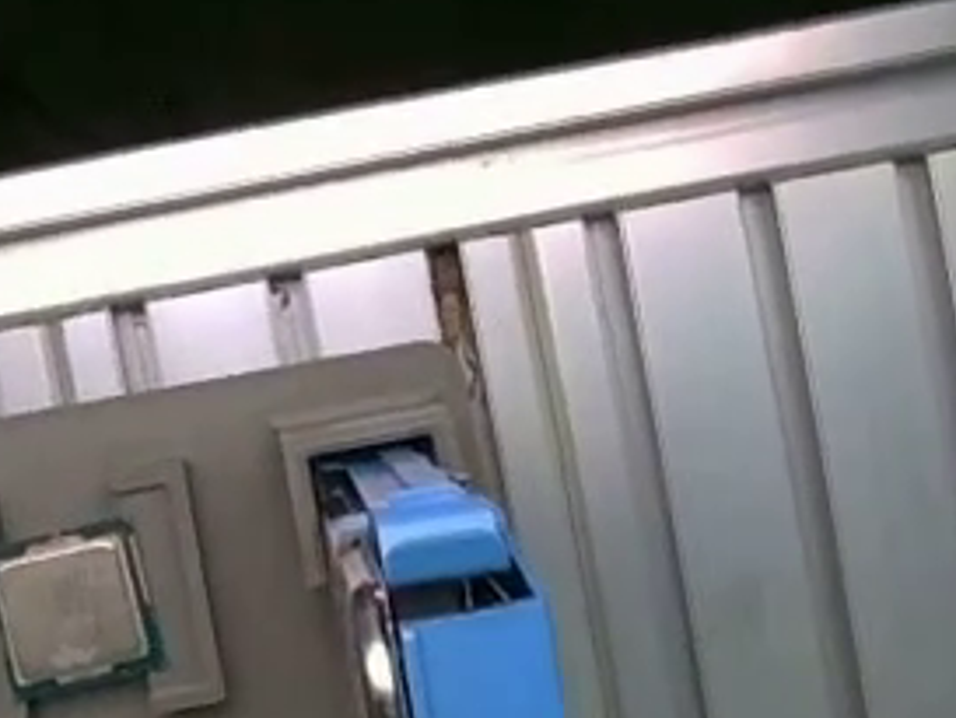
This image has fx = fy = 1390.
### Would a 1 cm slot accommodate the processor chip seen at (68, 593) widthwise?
no

